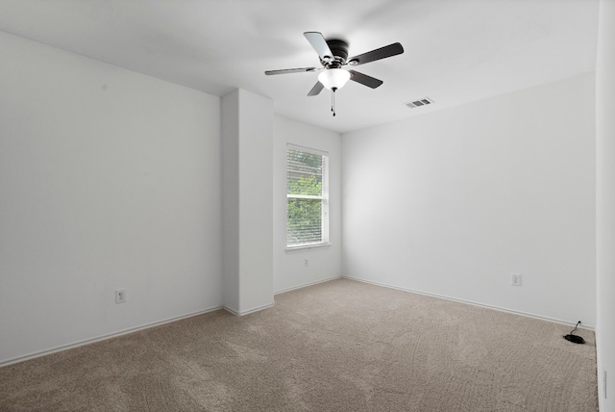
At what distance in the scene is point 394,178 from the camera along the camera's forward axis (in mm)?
4582

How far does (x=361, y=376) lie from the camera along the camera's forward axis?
215 centimetres

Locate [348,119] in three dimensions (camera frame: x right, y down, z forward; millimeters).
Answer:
(618, -1302, 4527)

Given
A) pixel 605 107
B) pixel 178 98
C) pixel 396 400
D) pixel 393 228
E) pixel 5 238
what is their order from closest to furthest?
pixel 605 107
pixel 396 400
pixel 5 238
pixel 178 98
pixel 393 228

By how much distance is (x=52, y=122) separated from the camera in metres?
2.53

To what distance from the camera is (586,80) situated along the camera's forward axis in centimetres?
301

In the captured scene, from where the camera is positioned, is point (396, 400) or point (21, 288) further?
point (21, 288)

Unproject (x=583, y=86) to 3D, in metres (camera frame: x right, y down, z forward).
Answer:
(2.80, -1.21, 3.03)

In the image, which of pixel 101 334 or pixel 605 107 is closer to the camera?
pixel 605 107

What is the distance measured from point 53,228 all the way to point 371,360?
2.84 meters

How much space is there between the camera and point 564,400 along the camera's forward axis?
1.88 metres

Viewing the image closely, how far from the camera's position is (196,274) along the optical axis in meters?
3.43

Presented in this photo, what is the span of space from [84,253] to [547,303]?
465 centimetres

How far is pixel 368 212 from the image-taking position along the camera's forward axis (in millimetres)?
4910

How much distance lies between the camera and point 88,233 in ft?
8.81

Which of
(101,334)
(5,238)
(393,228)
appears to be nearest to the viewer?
(5,238)

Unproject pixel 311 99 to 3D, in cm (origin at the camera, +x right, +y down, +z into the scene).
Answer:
(5, -132, 371)

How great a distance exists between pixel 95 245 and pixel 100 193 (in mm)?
475

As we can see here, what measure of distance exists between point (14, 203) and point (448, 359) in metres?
3.65

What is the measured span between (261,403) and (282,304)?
191cm

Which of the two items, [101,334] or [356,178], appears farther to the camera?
[356,178]

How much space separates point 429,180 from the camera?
4.20 m

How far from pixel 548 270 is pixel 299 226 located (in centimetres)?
308
